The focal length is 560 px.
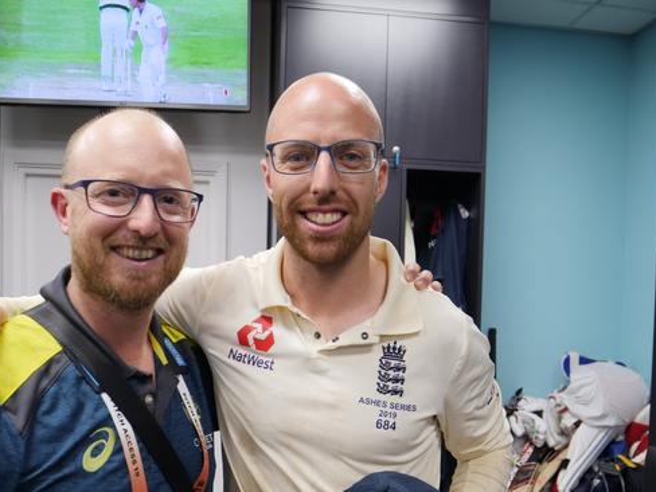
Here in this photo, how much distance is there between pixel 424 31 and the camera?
2796 millimetres

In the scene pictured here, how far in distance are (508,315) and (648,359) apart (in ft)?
2.87

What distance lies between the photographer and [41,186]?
296 cm

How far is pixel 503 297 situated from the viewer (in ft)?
12.0

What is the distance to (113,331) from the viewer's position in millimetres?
1014

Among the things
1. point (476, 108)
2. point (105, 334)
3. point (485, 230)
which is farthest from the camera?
point (485, 230)

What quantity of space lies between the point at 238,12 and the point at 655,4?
247 centimetres

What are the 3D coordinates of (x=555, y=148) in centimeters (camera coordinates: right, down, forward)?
(150, -64, 373)

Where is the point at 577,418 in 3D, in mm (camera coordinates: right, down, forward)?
(1374, 953, 3115)

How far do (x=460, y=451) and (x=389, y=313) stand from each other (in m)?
0.39

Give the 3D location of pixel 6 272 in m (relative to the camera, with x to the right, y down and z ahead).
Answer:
(-1.70, 0.14, 2.92)

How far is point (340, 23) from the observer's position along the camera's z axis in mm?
2721

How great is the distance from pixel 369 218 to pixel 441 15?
2038 millimetres

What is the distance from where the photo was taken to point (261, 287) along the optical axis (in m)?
1.22

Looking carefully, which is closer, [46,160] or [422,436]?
[422,436]

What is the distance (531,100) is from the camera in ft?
12.1

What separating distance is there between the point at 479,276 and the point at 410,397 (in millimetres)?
1836

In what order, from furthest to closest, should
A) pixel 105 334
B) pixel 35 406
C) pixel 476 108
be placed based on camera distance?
pixel 476 108, pixel 105 334, pixel 35 406

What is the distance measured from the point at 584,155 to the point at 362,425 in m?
3.28

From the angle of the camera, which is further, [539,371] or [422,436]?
[539,371]

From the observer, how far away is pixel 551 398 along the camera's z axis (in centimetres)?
334

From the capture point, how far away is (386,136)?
2786 millimetres
